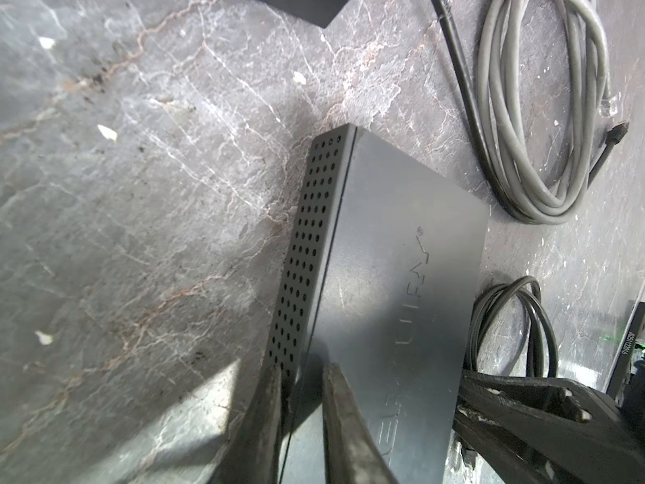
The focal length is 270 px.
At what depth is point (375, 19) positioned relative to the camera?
0.425 ft

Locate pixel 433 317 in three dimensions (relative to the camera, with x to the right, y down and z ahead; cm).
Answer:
(5.0, 3.1, 12.9)

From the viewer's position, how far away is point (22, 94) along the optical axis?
0.064 meters

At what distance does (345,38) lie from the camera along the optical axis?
12.1 cm

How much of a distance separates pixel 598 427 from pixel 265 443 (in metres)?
0.158

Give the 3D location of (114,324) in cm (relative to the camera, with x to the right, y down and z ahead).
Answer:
(-6.5, 2.4, 8.1)

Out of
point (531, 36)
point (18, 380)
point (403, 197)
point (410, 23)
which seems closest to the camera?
point (18, 380)

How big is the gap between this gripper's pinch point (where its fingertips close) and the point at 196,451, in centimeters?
4.7

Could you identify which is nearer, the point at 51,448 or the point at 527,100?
the point at 51,448

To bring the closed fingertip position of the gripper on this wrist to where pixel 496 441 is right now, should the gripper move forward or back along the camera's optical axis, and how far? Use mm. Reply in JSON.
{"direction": "forward", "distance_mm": 51}

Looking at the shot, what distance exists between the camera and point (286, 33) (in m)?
0.104

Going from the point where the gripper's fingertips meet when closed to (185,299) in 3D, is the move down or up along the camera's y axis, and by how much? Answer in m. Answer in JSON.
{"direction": "up", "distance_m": 0.028}

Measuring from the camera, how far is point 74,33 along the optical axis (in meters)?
0.069

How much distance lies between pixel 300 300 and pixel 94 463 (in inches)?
3.10

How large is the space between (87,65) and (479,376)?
0.740 feet

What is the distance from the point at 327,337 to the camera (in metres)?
0.097

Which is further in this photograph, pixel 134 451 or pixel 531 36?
pixel 531 36

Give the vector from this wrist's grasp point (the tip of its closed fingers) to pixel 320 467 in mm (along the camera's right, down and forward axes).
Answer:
(6, 28, 4)

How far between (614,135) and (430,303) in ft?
1.254

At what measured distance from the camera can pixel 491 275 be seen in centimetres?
21.4

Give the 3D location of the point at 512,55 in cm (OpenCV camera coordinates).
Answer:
(11.5, -10.7, 16.9)

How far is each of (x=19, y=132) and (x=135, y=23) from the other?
4.4 centimetres

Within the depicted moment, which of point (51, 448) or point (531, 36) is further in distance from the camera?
point (531, 36)

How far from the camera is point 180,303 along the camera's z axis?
92 millimetres

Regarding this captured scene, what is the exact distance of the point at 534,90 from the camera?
231mm

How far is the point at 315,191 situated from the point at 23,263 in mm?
90

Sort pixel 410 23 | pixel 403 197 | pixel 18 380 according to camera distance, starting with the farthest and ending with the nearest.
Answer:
pixel 410 23, pixel 403 197, pixel 18 380
